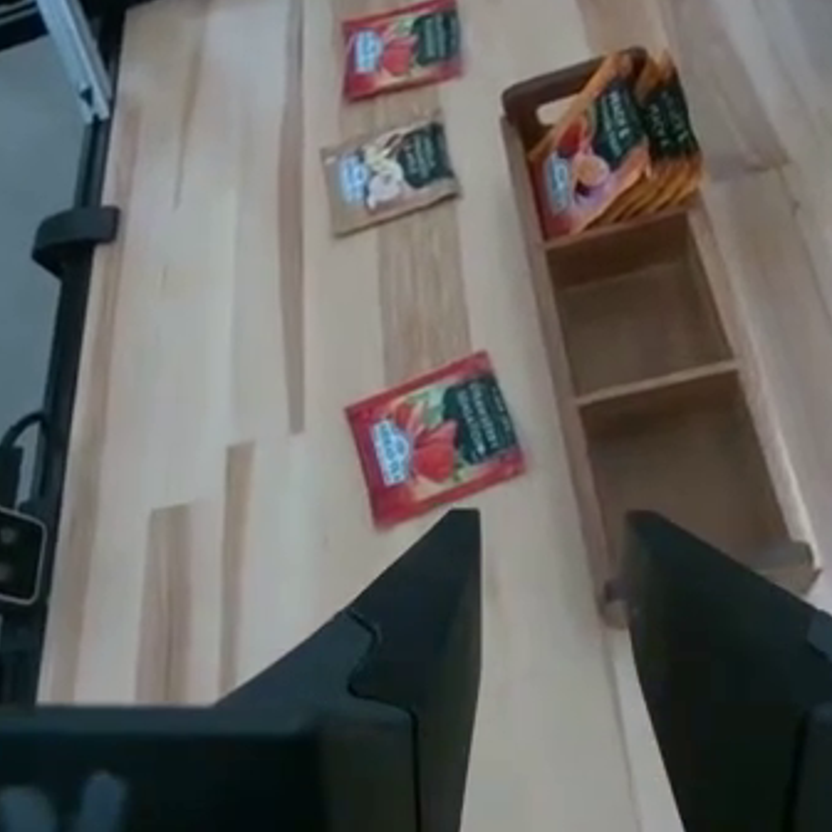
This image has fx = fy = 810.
<question>The red sachet at [432, 429], relative to the gripper: left side or right side?</question>
<answer>left</answer>
<question>The wooden tray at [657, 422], left or right of the fingertips, and how much (inches)?</question>
<answer>right: 2.6</answer>
<question>How far in the gripper's pointing direction does the wooden tray lie beyond the fingertips (inches)? Number only.</question>
<answer>8.7</answer>
<question>From the fingertips, how far forward (along the gripper axis) is the red sachet at [432, 429] (inches)? Number only.</question>
<answer>10.1</answer>
